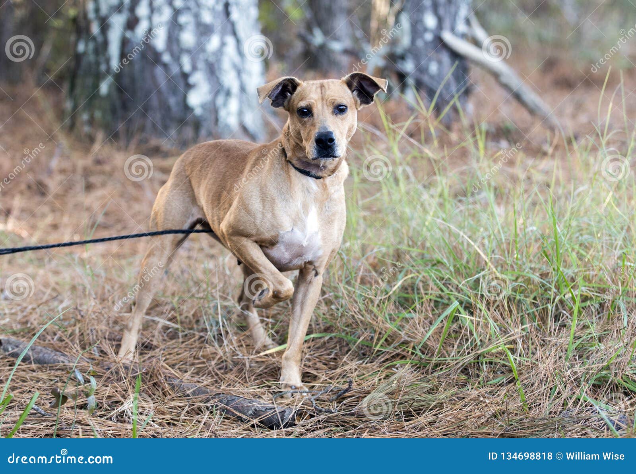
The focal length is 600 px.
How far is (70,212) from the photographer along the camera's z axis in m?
5.82

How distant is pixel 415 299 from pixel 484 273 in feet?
1.33

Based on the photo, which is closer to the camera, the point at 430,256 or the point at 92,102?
the point at 430,256

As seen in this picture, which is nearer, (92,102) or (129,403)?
(129,403)

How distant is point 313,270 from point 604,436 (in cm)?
154

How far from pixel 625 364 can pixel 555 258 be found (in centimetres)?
70

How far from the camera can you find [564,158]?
19.7ft

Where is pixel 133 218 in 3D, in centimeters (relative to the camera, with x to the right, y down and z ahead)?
(-176, -18, 570)

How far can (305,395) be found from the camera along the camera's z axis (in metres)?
2.94

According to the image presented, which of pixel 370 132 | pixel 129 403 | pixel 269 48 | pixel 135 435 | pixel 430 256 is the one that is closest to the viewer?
pixel 135 435

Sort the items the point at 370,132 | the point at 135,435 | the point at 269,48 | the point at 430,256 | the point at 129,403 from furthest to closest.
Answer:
the point at 269,48 → the point at 370,132 → the point at 430,256 → the point at 129,403 → the point at 135,435

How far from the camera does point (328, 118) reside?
9.49 feet

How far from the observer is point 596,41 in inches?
484

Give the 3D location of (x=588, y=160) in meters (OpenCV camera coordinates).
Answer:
(2.24, -0.63, 4.95)

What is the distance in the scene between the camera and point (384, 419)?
8.95 feet

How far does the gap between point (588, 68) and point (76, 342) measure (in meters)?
10.5

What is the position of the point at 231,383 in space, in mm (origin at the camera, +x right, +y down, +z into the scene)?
(-456, 778, 3162)

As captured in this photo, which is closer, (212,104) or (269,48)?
(212,104)

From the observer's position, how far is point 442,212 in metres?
3.98

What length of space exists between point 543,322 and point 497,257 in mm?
470

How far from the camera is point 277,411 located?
9.03ft

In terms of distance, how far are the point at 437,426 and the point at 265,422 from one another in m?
0.78

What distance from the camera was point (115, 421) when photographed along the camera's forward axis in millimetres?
2740
